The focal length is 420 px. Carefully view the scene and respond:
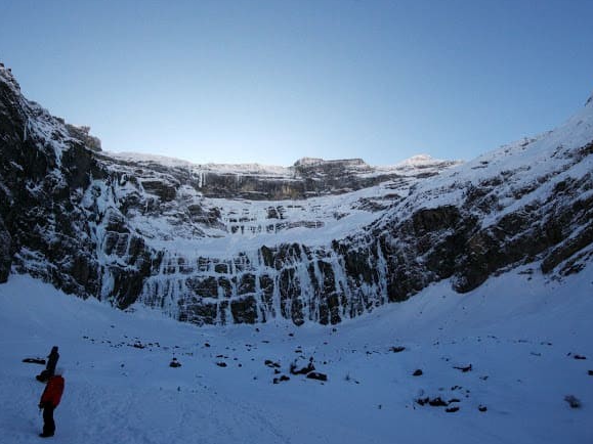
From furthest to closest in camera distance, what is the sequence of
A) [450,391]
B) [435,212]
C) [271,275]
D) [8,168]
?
[271,275], [435,212], [8,168], [450,391]

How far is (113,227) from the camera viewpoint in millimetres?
67883

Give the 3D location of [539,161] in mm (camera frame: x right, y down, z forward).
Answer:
(30741, -7736, 54980)

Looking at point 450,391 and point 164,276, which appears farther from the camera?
point 164,276

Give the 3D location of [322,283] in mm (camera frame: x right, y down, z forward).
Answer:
(4123, 10150, 69219)

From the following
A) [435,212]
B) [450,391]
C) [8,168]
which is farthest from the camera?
[435,212]

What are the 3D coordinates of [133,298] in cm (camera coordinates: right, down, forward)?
(-2598, 1219, 6589)

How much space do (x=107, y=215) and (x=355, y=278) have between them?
42049 mm

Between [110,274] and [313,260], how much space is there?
3288 cm

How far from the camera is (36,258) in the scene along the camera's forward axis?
51371mm

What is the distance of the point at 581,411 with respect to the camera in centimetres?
1402

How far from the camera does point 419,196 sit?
217 ft

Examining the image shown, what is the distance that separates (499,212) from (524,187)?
13.6ft

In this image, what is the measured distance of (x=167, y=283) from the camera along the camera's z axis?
69.7 meters

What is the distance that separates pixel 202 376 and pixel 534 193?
146 feet

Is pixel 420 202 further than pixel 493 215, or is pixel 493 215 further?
pixel 420 202

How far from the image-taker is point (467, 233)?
55.3 m

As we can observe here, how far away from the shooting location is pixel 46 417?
30.4 ft

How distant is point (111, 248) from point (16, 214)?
17436 mm

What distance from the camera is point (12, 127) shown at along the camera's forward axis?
50.4 metres

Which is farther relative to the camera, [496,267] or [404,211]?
[404,211]

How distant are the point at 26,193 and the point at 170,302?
2723 centimetres

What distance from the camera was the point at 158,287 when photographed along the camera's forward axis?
68792 millimetres
